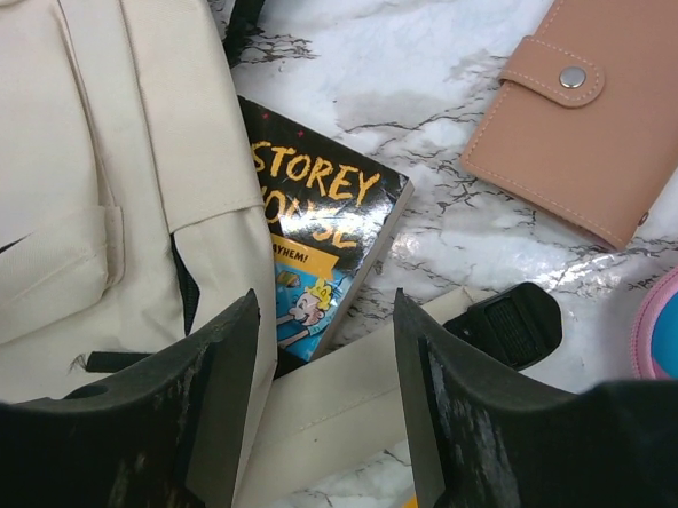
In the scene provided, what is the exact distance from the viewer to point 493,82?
0.695ft

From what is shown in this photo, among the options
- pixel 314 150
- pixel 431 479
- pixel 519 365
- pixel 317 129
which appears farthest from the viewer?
pixel 317 129

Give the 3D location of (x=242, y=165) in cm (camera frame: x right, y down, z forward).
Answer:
(-4.4, -4.0, 20.4)

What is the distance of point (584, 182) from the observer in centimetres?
18.0

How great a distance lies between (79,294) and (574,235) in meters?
0.227

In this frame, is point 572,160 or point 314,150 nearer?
point 572,160

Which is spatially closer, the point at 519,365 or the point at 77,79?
the point at 519,365

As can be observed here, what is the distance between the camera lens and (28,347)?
0.735 ft

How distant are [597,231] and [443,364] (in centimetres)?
12.5

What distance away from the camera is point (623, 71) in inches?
7.06

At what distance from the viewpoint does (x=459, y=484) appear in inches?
2.78

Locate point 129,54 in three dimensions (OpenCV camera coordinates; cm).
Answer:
(-10.3, -9.8, 21.9)

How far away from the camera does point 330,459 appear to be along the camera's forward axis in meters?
0.195

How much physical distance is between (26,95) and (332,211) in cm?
16.3

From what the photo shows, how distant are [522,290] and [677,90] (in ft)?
0.324

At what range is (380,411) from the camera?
0.638ft

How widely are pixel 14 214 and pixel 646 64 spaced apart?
0.286 m

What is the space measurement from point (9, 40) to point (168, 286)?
15.7 cm

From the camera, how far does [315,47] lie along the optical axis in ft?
0.782

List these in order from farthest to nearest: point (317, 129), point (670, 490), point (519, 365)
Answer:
point (317, 129), point (519, 365), point (670, 490)

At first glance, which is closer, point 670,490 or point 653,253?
point 670,490

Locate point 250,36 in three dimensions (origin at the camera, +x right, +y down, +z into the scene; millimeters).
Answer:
(-50, -122, 250)

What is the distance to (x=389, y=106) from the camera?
22.5 centimetres
